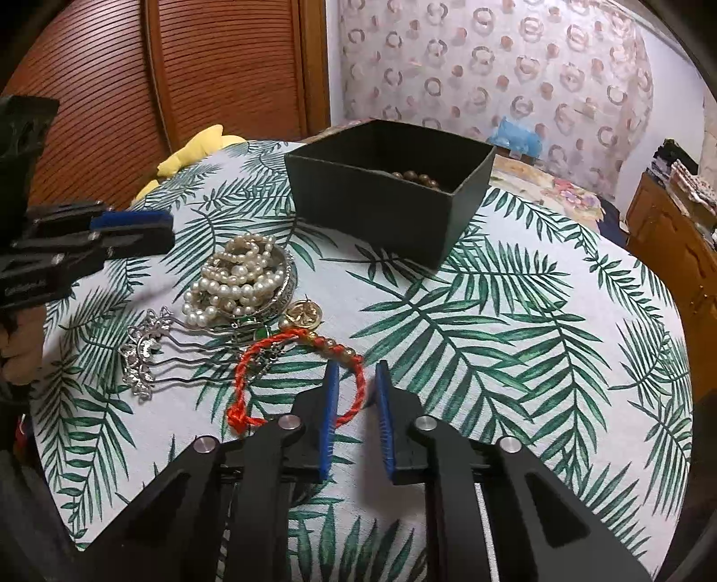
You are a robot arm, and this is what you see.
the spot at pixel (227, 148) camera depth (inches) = 15.2
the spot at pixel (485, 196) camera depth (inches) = 9.5
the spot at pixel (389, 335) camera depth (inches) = 5.8
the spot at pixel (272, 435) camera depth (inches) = 2.8
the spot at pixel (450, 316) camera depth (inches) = 6.0
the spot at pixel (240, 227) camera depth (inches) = 8.6
